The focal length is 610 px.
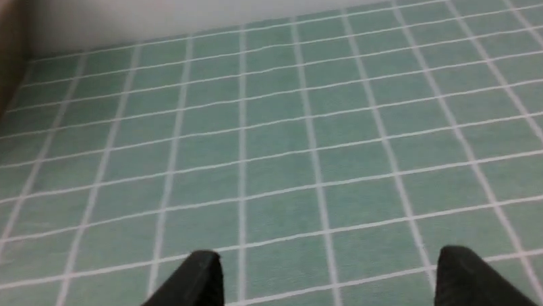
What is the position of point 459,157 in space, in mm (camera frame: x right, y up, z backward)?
(120, -3, -384)

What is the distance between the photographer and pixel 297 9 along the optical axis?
1.931ft

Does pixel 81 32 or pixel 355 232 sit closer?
pixel 355 232

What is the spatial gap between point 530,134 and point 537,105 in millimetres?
35

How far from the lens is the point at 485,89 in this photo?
0.442 metres

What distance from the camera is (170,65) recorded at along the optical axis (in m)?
0.545

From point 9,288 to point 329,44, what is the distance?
0.316m

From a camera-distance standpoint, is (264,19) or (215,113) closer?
(215,113)

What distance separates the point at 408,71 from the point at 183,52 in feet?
0.686

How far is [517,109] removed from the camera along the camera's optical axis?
16.42 inches

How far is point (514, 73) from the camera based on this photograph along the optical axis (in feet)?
1.487

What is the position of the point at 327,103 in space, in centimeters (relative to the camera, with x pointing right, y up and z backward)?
(4.2, 3.8, -46.0)

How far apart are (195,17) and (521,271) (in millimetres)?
394

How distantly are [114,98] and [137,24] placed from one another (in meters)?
0.110

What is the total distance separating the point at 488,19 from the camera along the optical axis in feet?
1.736

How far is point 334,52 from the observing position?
0.522m

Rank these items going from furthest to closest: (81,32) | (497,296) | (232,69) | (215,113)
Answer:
(81,32), (232,69), (215,113), (497,296)

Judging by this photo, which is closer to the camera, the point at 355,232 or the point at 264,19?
the point at 355,232

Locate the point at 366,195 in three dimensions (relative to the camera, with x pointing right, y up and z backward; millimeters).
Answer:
(58, -26, -369)

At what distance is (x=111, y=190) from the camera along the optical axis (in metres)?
0.411

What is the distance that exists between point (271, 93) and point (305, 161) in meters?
0.096

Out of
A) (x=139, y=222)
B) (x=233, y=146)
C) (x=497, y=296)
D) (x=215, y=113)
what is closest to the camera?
(x=497, y=296)

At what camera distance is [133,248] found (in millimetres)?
362
